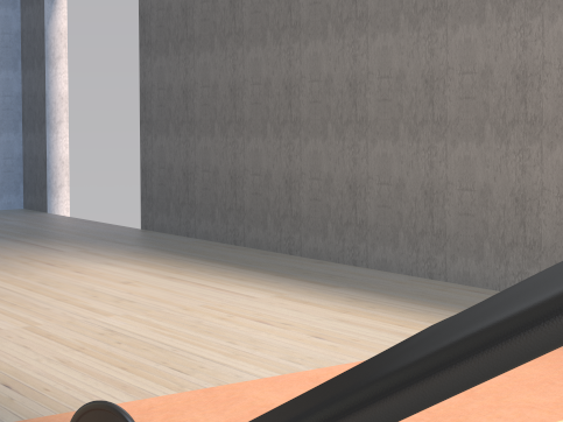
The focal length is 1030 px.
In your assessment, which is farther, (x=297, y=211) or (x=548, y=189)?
(x=297, y=211)

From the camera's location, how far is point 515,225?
14.3 feet

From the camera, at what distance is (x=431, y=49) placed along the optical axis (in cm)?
466

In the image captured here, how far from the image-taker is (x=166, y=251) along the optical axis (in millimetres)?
5659

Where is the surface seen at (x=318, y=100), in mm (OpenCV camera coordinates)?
(186, -559, 5279)

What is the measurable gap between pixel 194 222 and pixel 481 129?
229cm

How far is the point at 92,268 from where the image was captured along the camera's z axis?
4994 millimetres

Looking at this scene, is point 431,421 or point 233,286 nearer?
point 431,421

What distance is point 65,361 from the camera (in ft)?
10.2

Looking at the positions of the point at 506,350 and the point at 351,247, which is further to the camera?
the point at 351,247

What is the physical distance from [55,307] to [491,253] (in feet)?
6.00

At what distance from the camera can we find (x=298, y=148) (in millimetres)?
5427

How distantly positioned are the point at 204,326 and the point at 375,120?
1722 millimetres

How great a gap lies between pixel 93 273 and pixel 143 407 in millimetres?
2296

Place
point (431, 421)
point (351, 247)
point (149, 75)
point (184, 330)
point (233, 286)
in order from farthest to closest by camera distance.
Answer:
point (149, 75), point (351, 247), point (233, 286), point (184, 330), point (431, 421)

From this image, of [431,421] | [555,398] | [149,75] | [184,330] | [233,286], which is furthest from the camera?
[149,75]

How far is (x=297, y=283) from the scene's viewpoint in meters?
4.59

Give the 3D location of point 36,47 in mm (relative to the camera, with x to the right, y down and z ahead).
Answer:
(-1906, -1278, 7884)

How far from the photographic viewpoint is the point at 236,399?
272 centimetres

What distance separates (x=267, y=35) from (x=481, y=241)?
5.82 ft

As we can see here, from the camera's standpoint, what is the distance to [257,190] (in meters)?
5.74

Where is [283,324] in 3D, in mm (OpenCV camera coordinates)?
(5, 401, 3701)

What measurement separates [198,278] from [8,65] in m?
4.06
